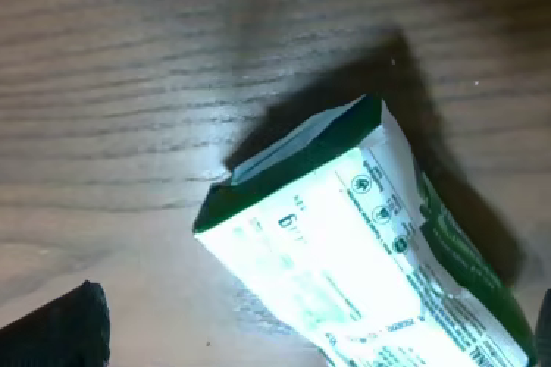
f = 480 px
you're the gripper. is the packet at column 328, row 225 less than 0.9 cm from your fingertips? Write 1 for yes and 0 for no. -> 0
